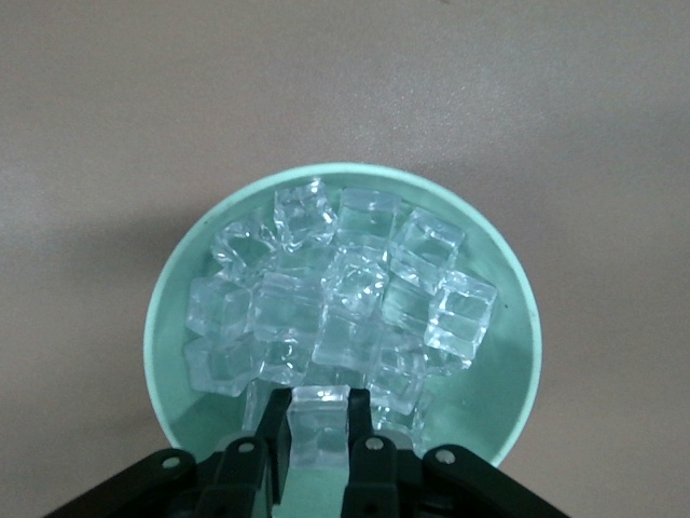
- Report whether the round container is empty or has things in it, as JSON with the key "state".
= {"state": "has things in it"}
- Depth estimate for pixel (245,378), please. Answer in centimeters.
= 15.7
- Is pixel (468,164) further back in the scene than the bowl located at (512,356)? Yes or no?
= yes
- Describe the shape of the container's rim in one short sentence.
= The container's rim is round.
- Distance from camera to pixel (233,54) minus distance to pixel (492,478): what is it? Answer in centimeters.
= 7.3
- How far is it from pixel (643,57) over to the bowl located at (512,356)? Answer in centimeters.
= 13.9
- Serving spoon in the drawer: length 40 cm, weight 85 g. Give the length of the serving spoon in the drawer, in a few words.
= 40 cm
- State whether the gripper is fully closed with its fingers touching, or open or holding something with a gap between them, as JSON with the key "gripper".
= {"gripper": "closed around an object, with a gap between the fingers"}
